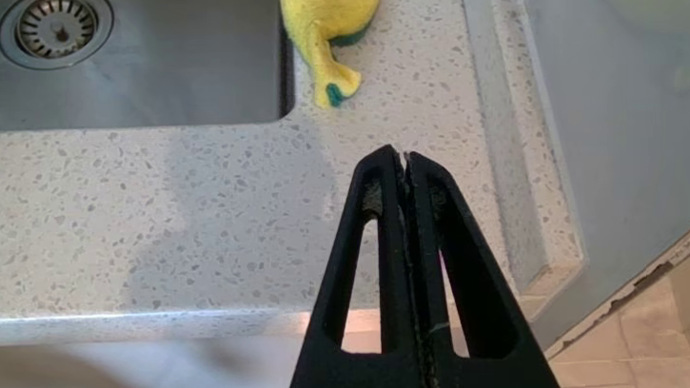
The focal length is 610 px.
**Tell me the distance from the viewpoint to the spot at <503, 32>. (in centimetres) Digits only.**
30.3

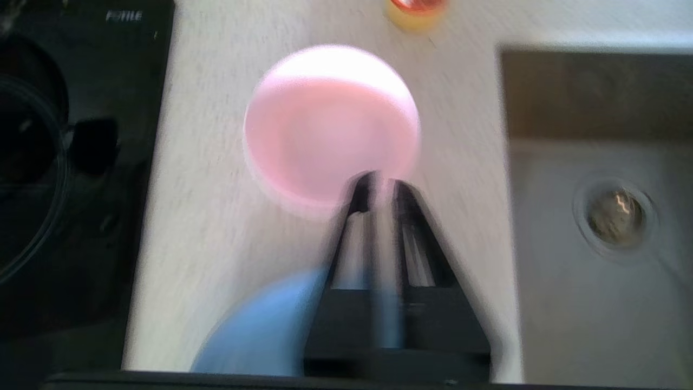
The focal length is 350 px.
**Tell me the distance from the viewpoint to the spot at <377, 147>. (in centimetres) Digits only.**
27.3

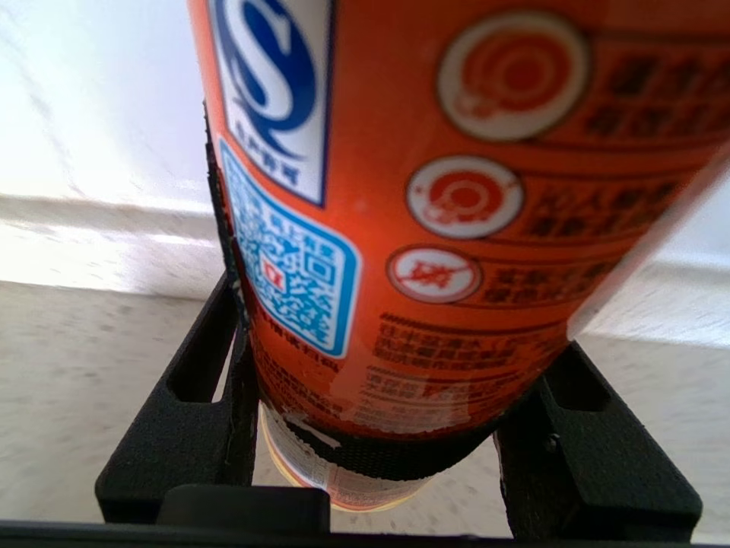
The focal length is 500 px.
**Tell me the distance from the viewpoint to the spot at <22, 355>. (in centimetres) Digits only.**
18.4

